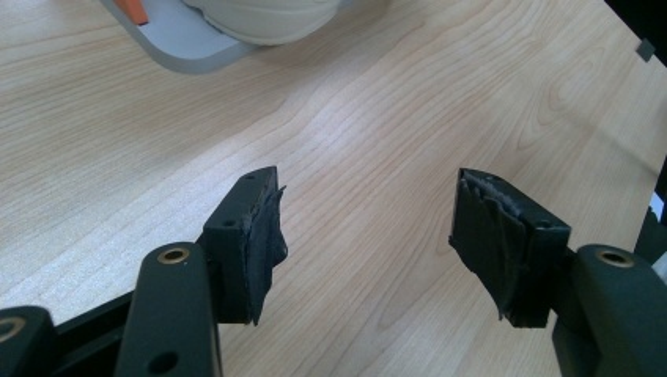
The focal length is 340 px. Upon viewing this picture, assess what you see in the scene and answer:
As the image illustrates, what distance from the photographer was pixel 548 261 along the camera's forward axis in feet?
0.238

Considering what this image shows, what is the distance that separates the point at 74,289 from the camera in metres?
0.134

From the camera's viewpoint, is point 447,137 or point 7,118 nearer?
point 7,118

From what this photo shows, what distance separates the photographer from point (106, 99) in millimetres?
165

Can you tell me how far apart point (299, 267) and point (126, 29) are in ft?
0.514

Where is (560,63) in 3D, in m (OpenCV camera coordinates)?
(0.232, -0.128, 0.346)

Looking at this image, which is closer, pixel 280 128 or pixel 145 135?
pixel 145 135

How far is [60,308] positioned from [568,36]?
1.606 ft

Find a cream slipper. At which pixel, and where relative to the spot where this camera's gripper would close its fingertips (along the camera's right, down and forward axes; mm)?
(268, 19), offset (-43, -95, 62)

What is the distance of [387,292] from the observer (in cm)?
18.3

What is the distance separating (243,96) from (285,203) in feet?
0.221

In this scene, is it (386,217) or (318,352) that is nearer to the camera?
(318,352)

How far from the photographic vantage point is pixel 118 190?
153 mm

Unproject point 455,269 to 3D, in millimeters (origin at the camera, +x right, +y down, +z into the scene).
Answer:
(73, 49, 205)

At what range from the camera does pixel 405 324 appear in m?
0.180

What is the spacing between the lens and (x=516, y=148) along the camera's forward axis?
26.9 cm

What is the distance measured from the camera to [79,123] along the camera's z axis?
15.7cm

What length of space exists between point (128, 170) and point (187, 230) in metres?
0.039
